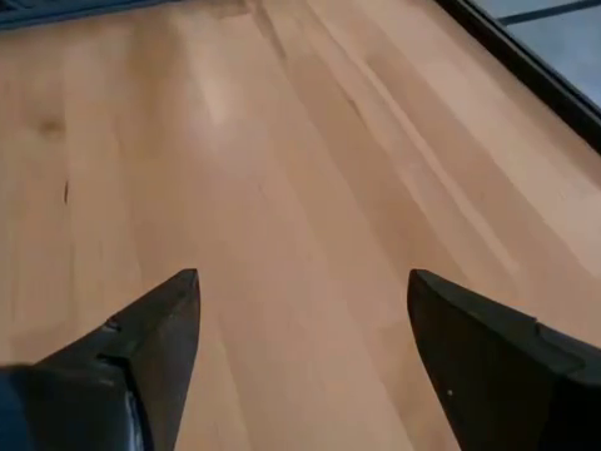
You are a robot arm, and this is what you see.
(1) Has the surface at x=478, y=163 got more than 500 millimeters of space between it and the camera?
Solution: Nope
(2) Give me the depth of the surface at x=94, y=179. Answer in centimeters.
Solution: 35.1 centimeters
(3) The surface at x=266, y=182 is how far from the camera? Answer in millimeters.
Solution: 361 millimeters
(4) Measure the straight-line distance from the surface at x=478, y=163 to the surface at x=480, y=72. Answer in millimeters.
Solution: 145 millimeters
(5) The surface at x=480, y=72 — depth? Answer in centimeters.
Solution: 47.2 centimeters
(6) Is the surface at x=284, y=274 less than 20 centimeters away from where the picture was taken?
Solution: Nope
